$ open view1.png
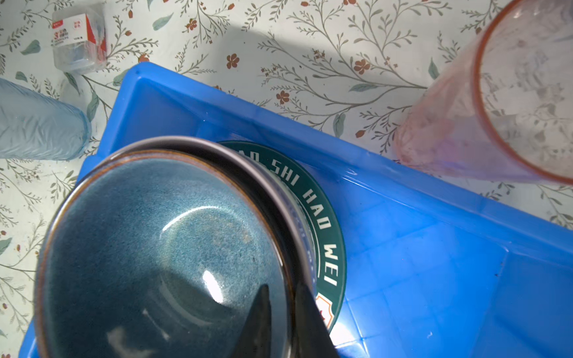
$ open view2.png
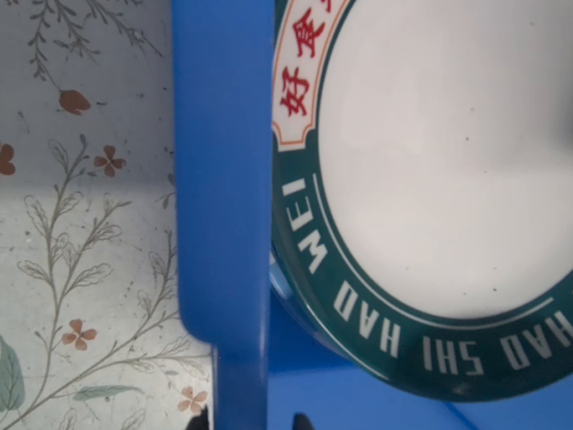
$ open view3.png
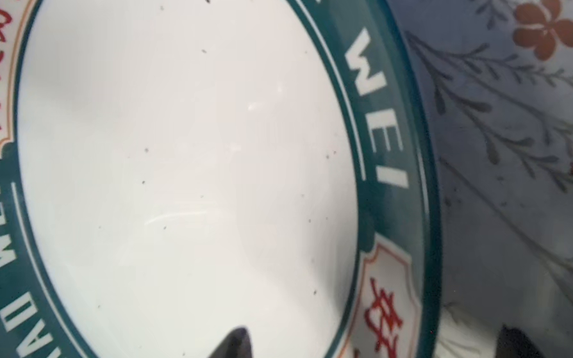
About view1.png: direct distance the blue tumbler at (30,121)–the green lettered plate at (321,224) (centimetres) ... 30
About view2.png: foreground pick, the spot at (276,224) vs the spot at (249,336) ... spot at (249,336)
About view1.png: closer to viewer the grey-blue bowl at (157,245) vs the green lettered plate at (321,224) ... grey-blue bowl
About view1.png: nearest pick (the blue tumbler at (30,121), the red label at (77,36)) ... blue tumbler
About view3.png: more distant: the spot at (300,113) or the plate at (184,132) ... plate at (184,132)
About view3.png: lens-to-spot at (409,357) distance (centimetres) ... 10
